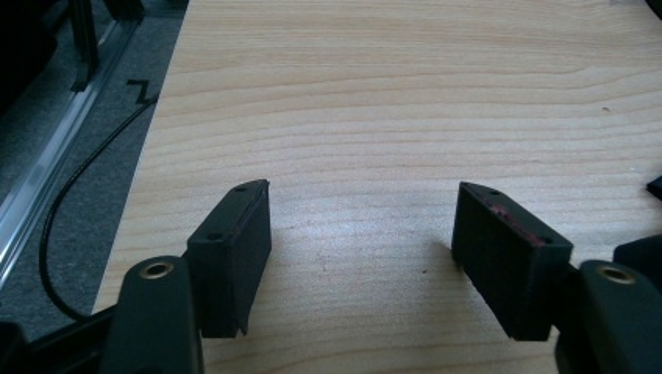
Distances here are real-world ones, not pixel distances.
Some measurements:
How far does the point at x=295, y=131 sit from the point at x=506, y=278?
About 87 mm
How far back from the lens is the point at x=506, y=278?
About 71 mm
camera to the point at x=295, y=131 distance pls
About 130 mm
does the point at x=550, y=81 sit further than 100 mm away from the lens
Yep
